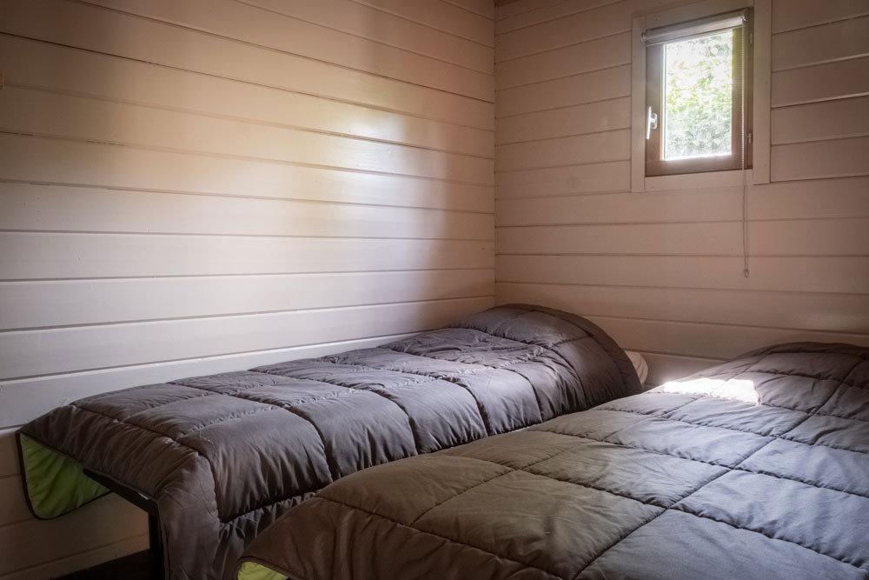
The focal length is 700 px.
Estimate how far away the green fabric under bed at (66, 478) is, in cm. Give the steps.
Edge pixels: (15, 433), (93, 501)
Physical size ≈ 32.0 cm
Apparent size = √((93 − 15)² + (501 − 433)²) = 103 px
Distance = focal length × physical size ÷ apparent size = 700 × 32.0 ÷ 103 = 217.5 cm
